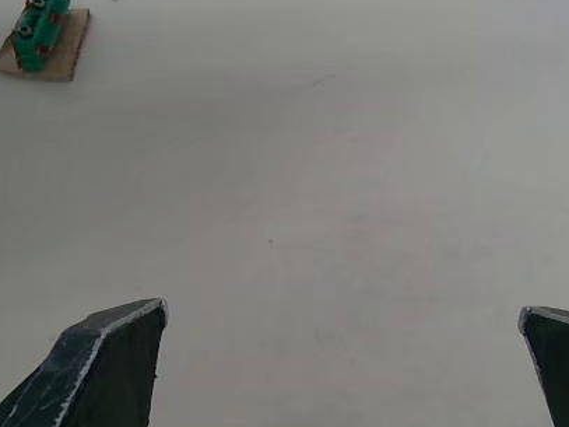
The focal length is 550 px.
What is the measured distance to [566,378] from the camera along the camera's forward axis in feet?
0.278

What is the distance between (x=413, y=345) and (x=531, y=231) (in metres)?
0.070

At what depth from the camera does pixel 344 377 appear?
0.155m

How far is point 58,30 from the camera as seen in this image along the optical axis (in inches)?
9.79

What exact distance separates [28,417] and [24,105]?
189 millimetres

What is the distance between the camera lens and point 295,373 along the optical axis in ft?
0.507

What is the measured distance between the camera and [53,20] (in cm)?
25.0

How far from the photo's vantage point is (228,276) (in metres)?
0.178

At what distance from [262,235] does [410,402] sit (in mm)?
74

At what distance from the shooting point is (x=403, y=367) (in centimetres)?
15.9

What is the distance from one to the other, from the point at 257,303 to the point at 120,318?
0.297ft

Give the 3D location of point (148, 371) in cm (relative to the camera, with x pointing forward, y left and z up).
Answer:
(9.2, 2.3, -2.7)

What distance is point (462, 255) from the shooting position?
18.9 centimetres

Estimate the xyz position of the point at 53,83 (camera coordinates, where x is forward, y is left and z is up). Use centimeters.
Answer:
(23.2, 9.4, 5.2)

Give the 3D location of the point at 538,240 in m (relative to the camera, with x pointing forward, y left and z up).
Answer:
(0.195, -0.093, -0.010)

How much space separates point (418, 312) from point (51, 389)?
0.425 feet

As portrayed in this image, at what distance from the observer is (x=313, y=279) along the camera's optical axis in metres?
0.179

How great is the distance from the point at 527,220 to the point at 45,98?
0.636 ft
